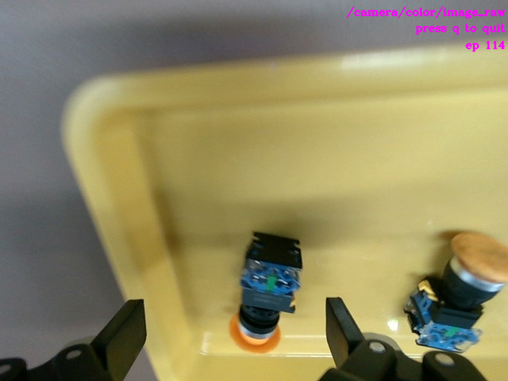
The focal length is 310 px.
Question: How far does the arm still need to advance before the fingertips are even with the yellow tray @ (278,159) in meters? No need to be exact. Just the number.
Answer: 0.03

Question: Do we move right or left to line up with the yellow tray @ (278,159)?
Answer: right

